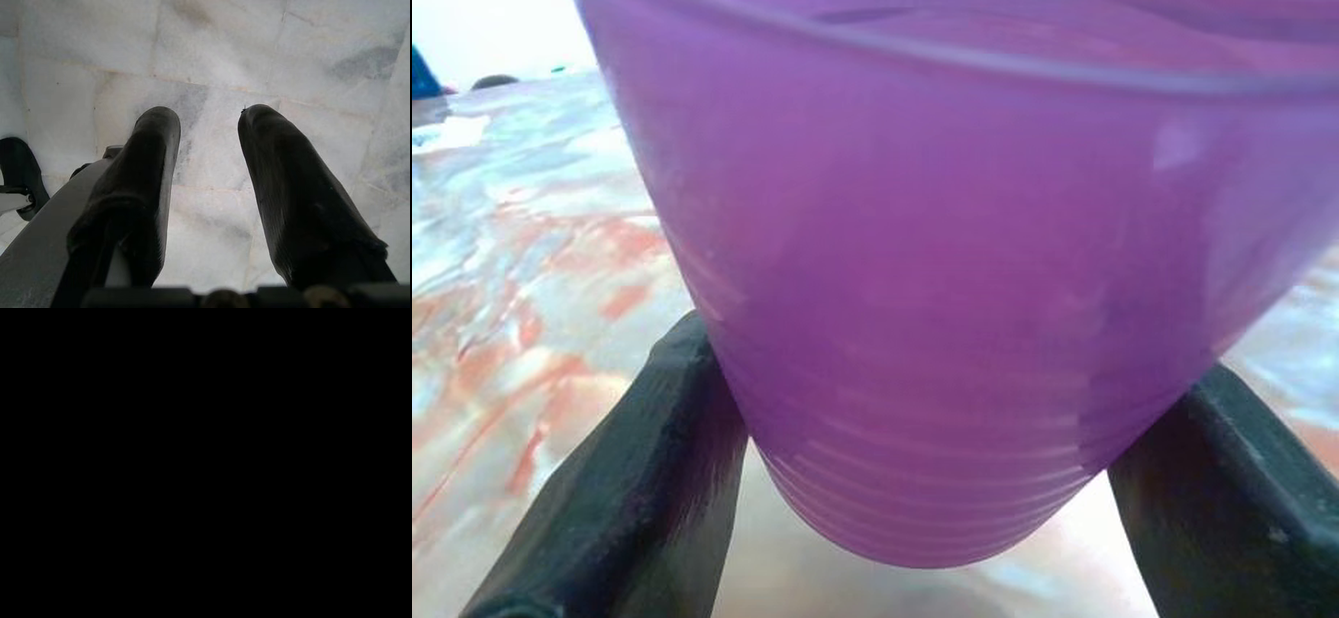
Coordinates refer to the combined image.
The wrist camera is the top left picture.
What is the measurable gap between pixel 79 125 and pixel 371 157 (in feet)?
2.436

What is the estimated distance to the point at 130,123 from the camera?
0.595 metres

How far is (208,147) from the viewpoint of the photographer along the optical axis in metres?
0.631

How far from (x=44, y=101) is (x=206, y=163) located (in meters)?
0.391

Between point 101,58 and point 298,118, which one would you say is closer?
point 101,58

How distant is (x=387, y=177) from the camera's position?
0.698 meters

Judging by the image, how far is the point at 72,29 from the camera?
0.557 m

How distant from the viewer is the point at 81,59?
1.856 ft

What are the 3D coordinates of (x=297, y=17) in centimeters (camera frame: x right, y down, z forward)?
(22.4, -31.4, 61.1)

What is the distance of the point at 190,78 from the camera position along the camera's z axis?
0.598 m

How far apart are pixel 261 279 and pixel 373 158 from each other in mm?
448

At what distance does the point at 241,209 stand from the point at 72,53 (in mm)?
541

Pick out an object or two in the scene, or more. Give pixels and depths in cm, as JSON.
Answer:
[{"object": "floor tiles", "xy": [211, 58], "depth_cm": 59.7}]

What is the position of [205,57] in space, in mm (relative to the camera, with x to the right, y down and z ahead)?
(4, -211, 596)

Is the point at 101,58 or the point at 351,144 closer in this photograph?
the point at 101,58

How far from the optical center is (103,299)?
54 millimetres

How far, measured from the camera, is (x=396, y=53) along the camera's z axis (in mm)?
648
